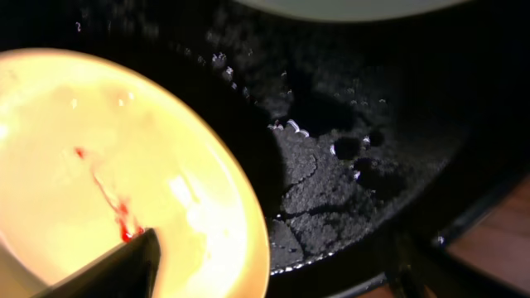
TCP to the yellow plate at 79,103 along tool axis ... 0.049 meters
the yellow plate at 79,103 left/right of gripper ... left
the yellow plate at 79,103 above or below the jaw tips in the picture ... above
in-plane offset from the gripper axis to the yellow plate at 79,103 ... left 0.085 meters, up 0.039 meters
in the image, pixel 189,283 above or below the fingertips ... below
